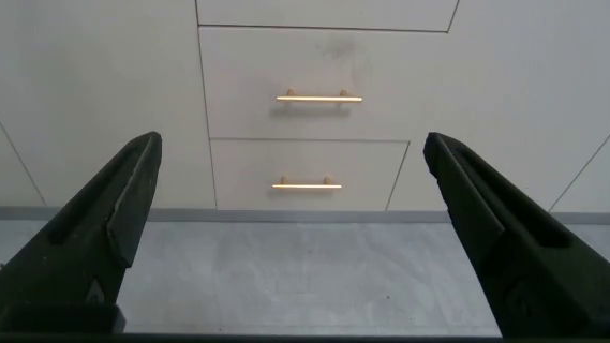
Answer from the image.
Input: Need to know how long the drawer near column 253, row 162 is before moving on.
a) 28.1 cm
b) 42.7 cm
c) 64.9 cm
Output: b)
